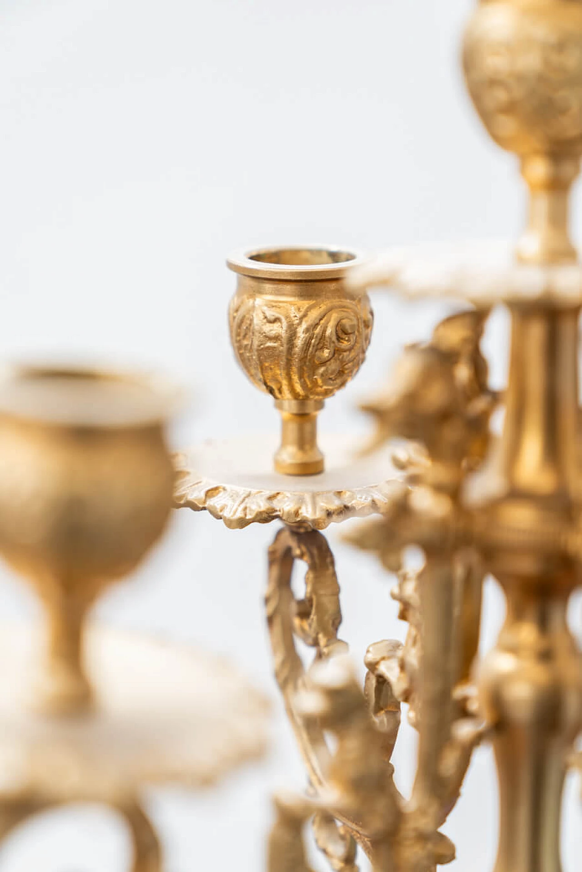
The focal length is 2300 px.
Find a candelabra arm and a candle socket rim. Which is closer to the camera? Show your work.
Candelabra arm: pixel (442, 689), depth ≈ 47.3 cm
Candle socket rim: pixel (294, 268), depth ≈ 57.8 cm
Comparison: 47.3 < 57.8
Closer: candelabra arm
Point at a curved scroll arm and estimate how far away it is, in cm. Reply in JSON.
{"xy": [302, 626], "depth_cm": 61.5}
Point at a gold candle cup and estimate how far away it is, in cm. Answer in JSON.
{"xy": [298, 338], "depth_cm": 58.4}
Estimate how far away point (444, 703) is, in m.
0.47
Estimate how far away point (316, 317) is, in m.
0.58
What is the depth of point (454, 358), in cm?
46.8
